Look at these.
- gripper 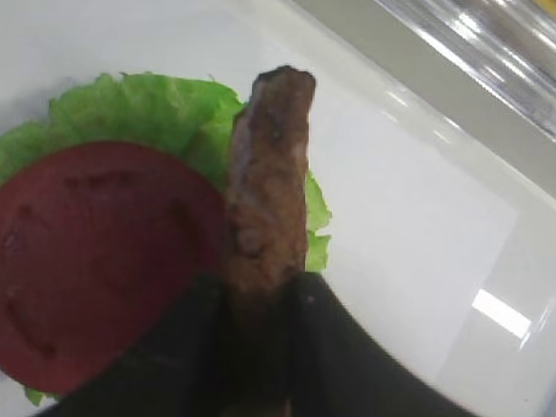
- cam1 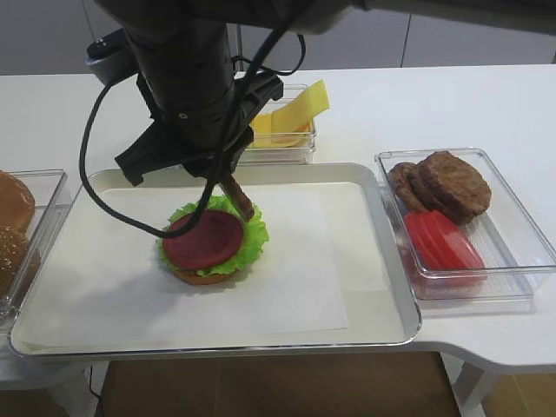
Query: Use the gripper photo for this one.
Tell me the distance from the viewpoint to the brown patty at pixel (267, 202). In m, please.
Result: 0.112 metres
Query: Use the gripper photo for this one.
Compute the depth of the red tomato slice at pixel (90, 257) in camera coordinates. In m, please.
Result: 0.183 metres
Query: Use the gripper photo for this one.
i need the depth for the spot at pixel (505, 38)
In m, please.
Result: 0.198 metres
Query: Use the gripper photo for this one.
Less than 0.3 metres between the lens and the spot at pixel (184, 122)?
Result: yes
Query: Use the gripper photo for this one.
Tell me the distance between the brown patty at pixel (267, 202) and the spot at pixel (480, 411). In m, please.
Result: 0.193 metres
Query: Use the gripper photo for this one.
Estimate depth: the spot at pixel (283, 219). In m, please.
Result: 0.112 metres
